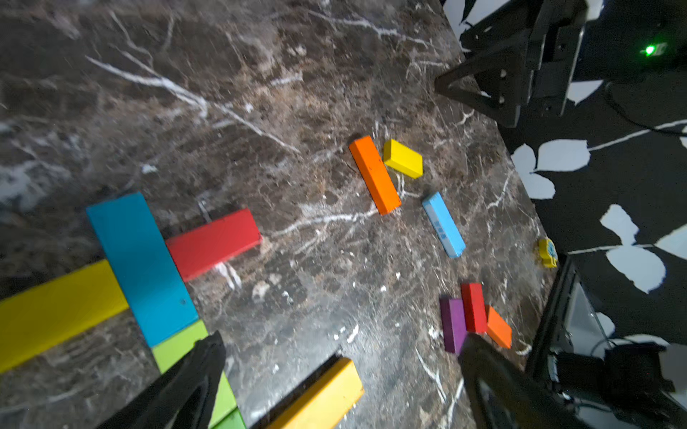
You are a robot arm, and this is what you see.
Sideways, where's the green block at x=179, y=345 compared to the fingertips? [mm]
Roughly 102 millimetres to the left.
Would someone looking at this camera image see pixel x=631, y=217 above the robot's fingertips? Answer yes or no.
Yes.
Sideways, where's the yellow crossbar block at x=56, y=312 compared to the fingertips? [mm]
Roughly 152 millimetres to the left.
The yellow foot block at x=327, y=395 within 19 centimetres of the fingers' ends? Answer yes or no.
Yes.
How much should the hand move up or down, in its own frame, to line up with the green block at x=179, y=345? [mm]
You'd move 55 millimetres down.
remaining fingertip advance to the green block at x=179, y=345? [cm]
Roughly 3.8 centimetres.
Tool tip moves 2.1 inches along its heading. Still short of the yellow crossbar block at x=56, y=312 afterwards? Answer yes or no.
No.
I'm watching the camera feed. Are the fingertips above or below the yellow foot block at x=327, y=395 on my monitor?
In the photo, the fingertips are above the yellow foot block at x=327, y=395.
